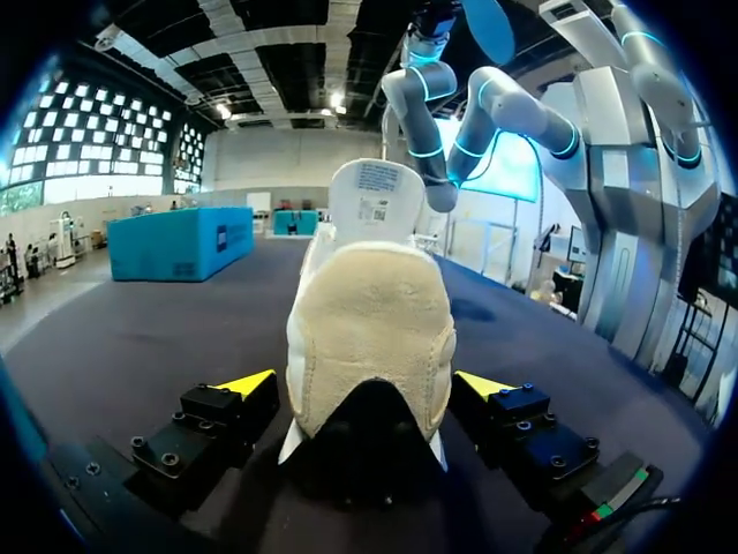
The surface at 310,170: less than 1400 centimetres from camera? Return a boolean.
true
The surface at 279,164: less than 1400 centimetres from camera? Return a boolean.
true
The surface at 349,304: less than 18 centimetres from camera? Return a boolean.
true
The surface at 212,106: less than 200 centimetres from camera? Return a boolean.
false
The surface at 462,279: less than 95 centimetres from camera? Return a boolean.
true
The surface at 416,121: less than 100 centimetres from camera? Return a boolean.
true
